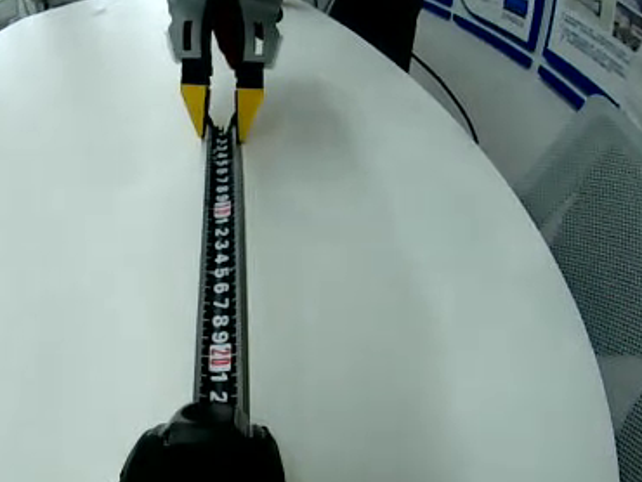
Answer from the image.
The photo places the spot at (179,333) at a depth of 17.1cm.
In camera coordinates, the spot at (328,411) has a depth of 16.0cm.
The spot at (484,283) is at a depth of 24.1cm.
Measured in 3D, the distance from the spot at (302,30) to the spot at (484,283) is 57.6cm.
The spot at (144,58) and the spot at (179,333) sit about 46.0cm from each other.
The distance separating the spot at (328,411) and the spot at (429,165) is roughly 24.6cm.
